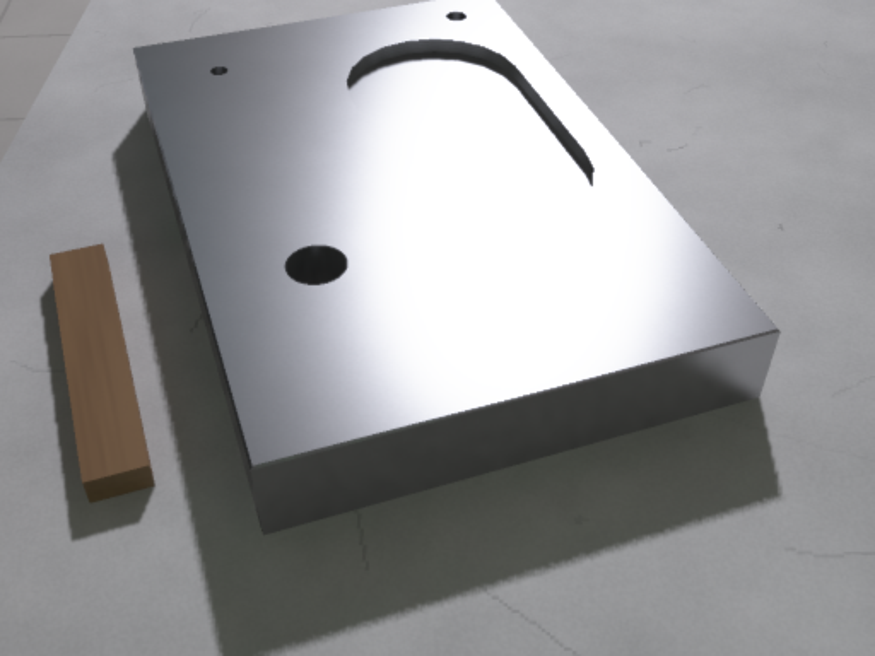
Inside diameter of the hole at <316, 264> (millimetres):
14
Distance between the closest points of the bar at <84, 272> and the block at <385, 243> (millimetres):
18
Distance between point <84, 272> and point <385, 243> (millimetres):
73
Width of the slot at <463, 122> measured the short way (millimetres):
48
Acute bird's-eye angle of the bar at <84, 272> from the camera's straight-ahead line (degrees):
20
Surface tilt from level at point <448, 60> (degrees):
1
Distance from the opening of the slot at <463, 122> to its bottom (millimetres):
4
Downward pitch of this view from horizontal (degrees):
43
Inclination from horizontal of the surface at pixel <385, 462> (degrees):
90
